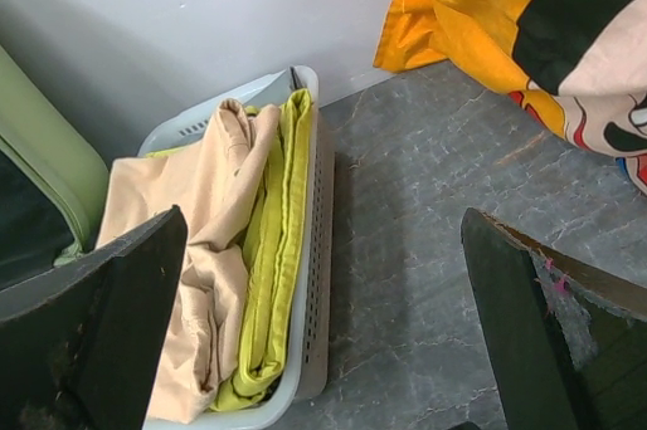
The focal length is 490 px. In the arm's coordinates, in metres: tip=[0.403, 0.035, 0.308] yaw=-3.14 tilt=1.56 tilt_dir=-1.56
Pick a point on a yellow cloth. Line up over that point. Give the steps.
Yellow cloth: at (272, 247)
Where the gripper would land: (541, 408)
Error right in the image: about -0.149 m
Error up in the image: about 0.110 m
Image right, in the arm's axes = (cos(yaw), sin(yaw)) = (cos(-3.14), sin(-3.14)) = (-1.000, -0.002)
Image up, in the arm's axes = (-sin(yaw), cos(yaw)) = (0.002, -1.000)
Move = error right * image right + error up * image up = -0.149 * (-1.000, -0.002) + 0.110 * (0.002, -1.000) = (0.149, -0.110) m
Goal = tip + move = (0.403, 0.035) + (0.149, -0.110) = (0.552, -0.075) m
Distance to move = sqrt(0.149^2 + (-0.110)^2) = 0.185 m
Lined up before the move (within 0.02 m)? 0.185 >= 0.02, so no
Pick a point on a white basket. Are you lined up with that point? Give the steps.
White basket: at (302, 380)
Where the gripper would land: (541, 408)
Error right in the image: about -0.156 m
Error up in the image: about 0.025 m
Image right, in the arm's axes = (cos(yaw), sin(yaw)) = (cos(-3.14), sin(-3.14)) = (-1.000, -0.002)
Image up, in the arm's axes = (-sin(yaw), cos(yaw)) = (0.002, -1.000)
Move = error right * image right + error up * image up = -0.156 * (-1.000, -0.002) + 0.025 * (0.002, -1.000) = (0.156, -0.025) m
Goal = tip + move = (0.403, 0.035) + (0.156, -0.025) = (0.559, 0.010) m
Distance to move = sqrt(0.156^2 + (-0.025)^2) = 0.158 m
Lined up (within 0.02 m)? 0.158 >= 0.02, so no
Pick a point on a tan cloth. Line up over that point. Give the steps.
Tan cloth: at (210, 177)
Where the gripper would land: (541, 408)
Error right in the image: about -0.213 m
Error up in the image: about 0.192 m
Image right, in the arm's axes = (cos(yaw), sin(yaw)) = (cos(-3.14), sin(-3.14)) = (-1.000, -0.002)
Image up, in the arm's axes = (-sin(yaw), cos(yaw)) = (0.002, -1.000)
Move = error right * image right + error up * image up = -0.213 * (-1.000, -0.002) + 0.192 * (0.002, -1.000) = (0.213, -0.192) m
Goal = tip + move = (0.403, 0.035) + (0.213, -0.192) = (0.616, -0.157) m
Distance to move = sqrt(0.213^2 + (-0.192)^2) = 0.287 m
Lined up before the move (within 0.02 m)? 0.287 >= 0.02, so no
